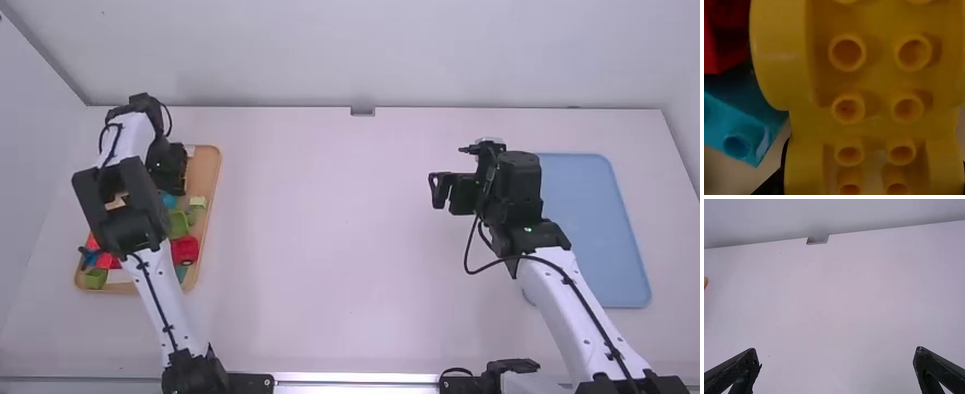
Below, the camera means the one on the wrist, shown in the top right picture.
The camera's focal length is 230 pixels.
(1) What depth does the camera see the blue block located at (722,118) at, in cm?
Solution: roughly 7.0 cm
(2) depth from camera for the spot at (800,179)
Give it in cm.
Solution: roughly 6.8 cm
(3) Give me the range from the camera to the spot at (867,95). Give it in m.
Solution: roughly 0.062 m
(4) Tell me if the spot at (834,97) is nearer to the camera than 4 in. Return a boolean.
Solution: true
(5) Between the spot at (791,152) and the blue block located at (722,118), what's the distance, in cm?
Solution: roughly 2.2 cm
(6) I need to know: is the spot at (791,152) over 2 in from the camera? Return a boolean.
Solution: true
